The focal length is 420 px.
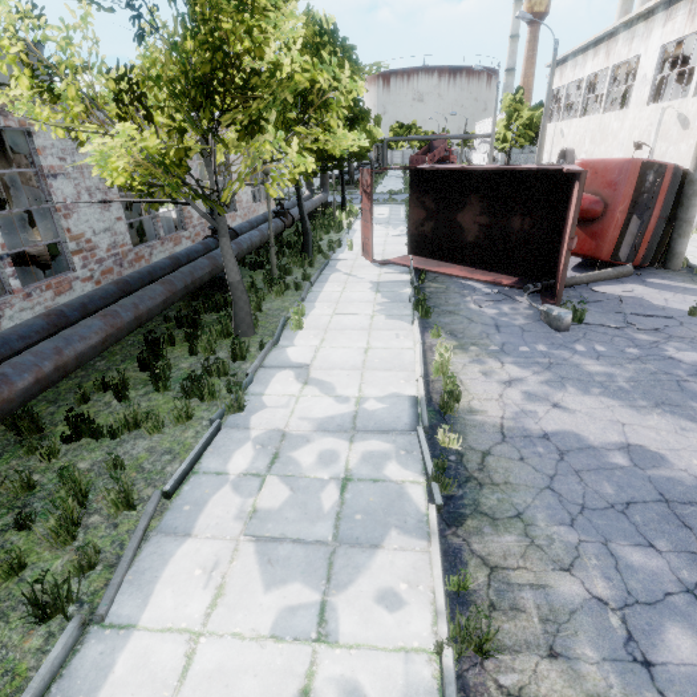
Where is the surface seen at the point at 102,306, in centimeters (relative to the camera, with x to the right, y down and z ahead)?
(-484, -81, 852)

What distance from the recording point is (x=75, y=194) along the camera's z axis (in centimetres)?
1103

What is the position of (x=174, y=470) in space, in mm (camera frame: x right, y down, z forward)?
(-2260, 1604, 5478)

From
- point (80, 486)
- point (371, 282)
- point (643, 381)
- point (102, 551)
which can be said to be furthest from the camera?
point (371, 282)

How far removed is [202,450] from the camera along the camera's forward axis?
5.75 meters

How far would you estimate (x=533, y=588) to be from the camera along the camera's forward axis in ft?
12.3

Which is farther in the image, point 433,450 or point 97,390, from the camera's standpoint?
point 97,390

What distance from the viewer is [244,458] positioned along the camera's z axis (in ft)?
18.5

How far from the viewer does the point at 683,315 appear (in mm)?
9924

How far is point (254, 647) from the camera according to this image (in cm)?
338

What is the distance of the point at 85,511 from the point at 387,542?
3364mm

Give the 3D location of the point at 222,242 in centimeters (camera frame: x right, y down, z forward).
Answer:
(-256, -214, 885)

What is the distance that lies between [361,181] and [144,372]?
10534 mm

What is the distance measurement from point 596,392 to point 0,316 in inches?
453

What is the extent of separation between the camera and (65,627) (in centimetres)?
361

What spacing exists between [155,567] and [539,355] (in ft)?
23.9

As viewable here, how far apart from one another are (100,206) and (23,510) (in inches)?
375

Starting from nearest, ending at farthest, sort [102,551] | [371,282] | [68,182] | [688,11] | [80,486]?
[102,551] → [80,486] → [68,182] → [371,282] → [688,11]

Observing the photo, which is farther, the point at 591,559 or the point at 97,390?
the point at 97,390

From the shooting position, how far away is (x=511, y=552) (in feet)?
13.5

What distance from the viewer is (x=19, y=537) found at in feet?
15.0

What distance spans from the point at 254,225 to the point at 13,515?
14.4 metres

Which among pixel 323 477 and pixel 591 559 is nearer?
pixel 591 559
